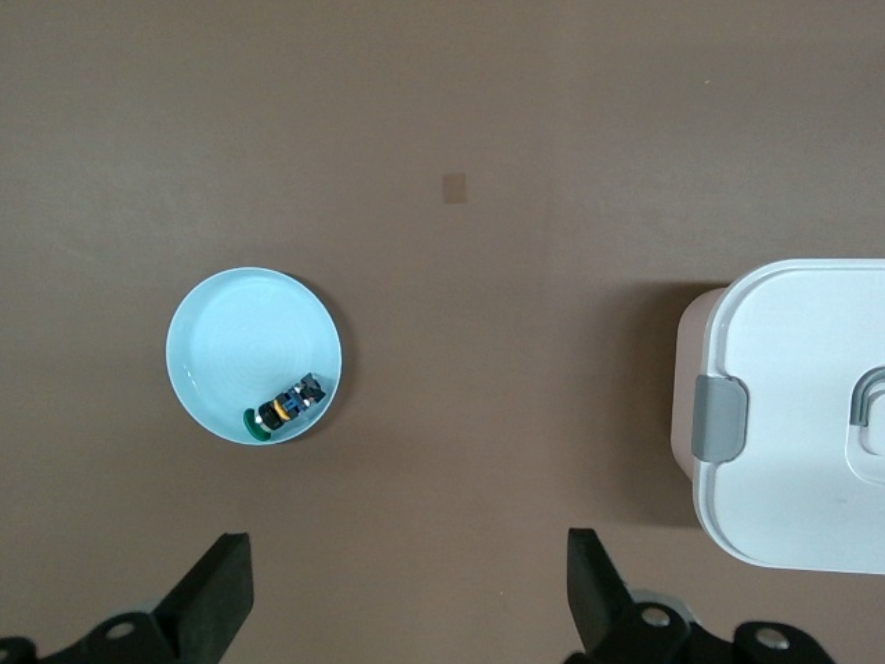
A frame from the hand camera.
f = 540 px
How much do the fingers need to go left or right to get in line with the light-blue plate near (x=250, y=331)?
Left by 7.7 in
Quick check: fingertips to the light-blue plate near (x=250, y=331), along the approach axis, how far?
15.8 in
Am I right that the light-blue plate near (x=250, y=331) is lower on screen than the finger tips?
No
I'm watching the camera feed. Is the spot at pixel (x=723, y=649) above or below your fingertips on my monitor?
Below
